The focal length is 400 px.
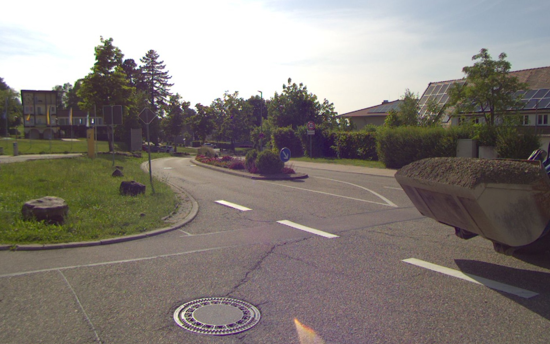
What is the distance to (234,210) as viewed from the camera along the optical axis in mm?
8735

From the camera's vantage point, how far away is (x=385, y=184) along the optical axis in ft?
47.3

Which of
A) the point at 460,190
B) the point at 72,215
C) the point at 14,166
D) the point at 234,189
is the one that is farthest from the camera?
the point at 14,166

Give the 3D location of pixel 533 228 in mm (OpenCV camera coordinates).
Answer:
(2715, 561, 4457)

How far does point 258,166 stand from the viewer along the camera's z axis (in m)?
17.7

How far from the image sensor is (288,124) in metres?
40.6

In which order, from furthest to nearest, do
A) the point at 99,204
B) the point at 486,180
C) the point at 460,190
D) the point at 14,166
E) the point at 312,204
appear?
1. the point at 14,166
2. the point at 312,204
3. the point at 99,204
4. the point at 460,190
5. the point at 486,180

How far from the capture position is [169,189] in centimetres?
1082

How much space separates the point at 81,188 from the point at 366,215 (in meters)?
6.94

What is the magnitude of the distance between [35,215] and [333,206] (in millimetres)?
6270

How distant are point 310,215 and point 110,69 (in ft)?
103

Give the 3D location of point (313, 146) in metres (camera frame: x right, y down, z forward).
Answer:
(3.33, -2.19, 35.03)

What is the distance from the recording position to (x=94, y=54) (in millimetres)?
32581

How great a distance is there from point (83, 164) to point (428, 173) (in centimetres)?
1557

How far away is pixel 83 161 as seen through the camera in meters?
18.3

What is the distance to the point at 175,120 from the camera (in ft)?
195

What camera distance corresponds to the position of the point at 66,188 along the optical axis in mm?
9584

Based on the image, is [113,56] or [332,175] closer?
[332,175]

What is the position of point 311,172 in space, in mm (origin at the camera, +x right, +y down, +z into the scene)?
(1664, 20, 18722)

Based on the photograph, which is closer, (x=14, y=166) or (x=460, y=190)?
(x=460, y=190)

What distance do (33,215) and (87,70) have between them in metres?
31.4

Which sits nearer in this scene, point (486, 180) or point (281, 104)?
point (486, 180)

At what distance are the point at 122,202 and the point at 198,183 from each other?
5.72m
